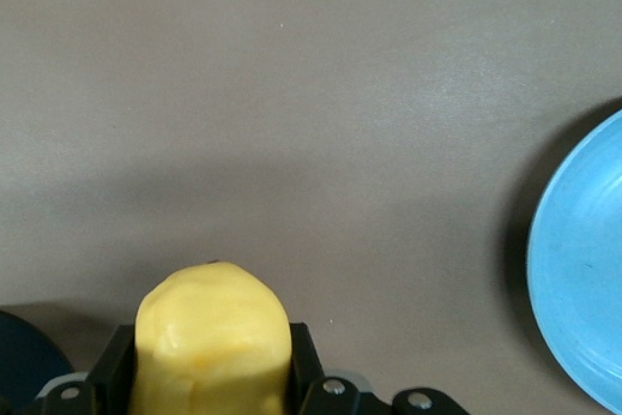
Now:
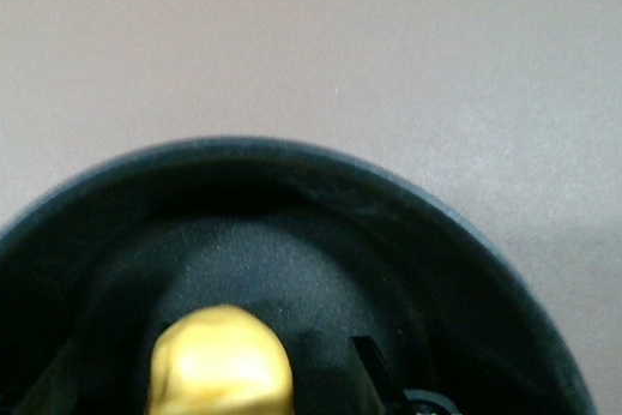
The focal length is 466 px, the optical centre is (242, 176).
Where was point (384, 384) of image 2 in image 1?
on the gripper
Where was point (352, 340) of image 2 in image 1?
on the gripper
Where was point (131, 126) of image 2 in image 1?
out of view
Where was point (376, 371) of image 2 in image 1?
on the gripper
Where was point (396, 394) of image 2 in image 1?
on the gripper
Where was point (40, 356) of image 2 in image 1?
on the gripper
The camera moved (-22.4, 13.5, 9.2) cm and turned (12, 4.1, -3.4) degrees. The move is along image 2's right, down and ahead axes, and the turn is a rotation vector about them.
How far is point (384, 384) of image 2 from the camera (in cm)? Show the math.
Match in image 1: it moves with the camera, so can't triangulate
Depth by eye ~ 11.8 cm
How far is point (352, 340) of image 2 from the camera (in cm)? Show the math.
Match in image 1: it moves with the camera, so can't triangulate
Depth by eye ~ 14.4 cm
